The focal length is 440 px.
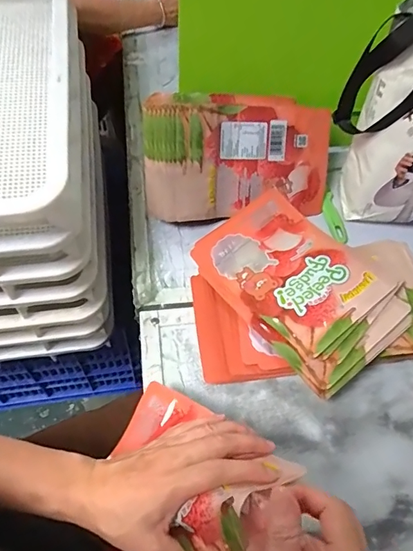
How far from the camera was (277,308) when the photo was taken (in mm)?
552

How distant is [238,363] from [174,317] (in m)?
0.115

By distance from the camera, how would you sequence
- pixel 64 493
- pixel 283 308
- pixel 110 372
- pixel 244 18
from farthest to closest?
pixel 110 372, pixel 244 18, pixel 283 308, pixel 64 493

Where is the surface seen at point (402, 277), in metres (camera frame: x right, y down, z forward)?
(0.252, 0.004, 0.568)

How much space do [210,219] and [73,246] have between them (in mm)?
221

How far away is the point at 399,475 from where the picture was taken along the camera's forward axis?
0.507 meters

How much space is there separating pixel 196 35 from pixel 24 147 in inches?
10.84

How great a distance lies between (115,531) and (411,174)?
0.559 metres

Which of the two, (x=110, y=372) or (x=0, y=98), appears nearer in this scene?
(x=0, y=98)

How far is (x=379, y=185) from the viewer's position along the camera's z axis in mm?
636

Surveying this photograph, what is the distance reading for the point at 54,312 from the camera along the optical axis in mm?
652

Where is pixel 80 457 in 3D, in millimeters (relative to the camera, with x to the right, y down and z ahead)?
(-112, 161, 378)

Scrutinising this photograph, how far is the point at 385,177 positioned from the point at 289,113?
163 mm

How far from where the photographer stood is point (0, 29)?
25.78 inches

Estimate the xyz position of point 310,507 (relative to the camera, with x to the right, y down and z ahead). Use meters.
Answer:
(0.075, 0.167, 0.307)

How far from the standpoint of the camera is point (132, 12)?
89.2 centimetres

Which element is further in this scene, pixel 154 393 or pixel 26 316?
pixel 26 316

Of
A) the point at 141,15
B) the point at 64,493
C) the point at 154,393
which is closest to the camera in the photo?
the point at 64,493

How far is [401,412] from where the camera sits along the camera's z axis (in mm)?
547

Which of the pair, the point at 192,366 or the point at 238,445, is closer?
the point at 238,445

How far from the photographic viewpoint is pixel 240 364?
543 millimetres

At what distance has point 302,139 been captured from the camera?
0.661 m

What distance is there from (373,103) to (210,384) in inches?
16.56
